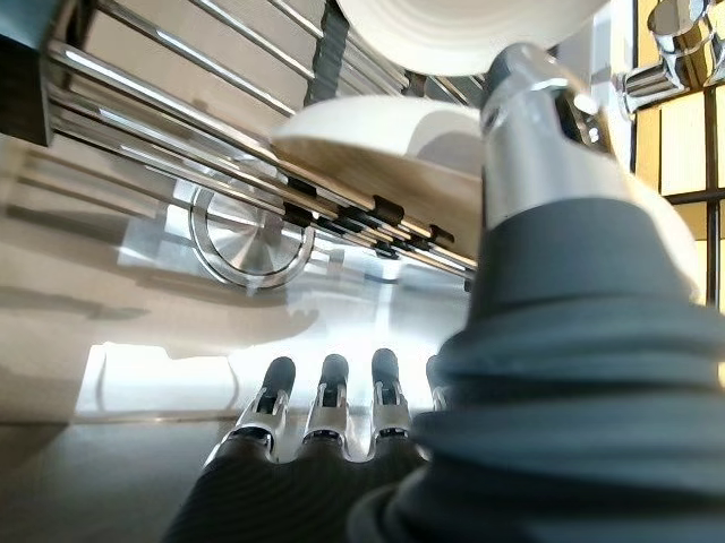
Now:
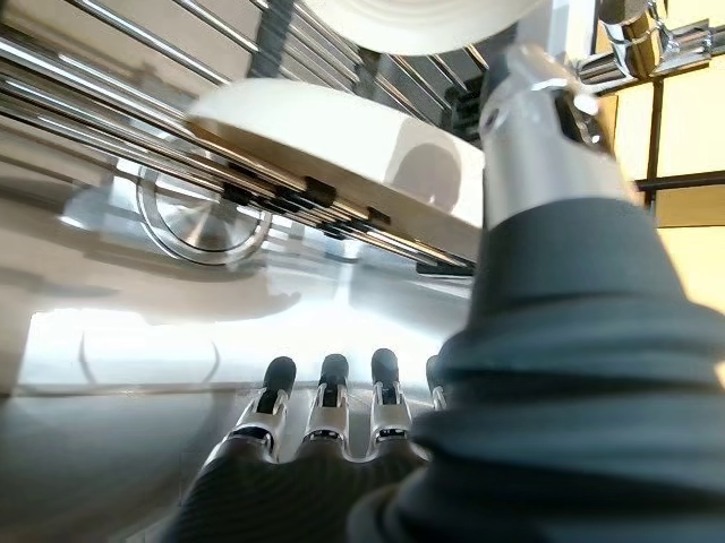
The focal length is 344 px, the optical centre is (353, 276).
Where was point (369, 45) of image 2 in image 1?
[413, 67]
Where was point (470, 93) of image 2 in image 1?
hidden
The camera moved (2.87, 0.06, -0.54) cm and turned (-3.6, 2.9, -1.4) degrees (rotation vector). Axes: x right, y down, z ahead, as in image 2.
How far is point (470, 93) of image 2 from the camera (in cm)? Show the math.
In image 1: hidden, so can't triangulate
Depth ≈ 34.2 cm
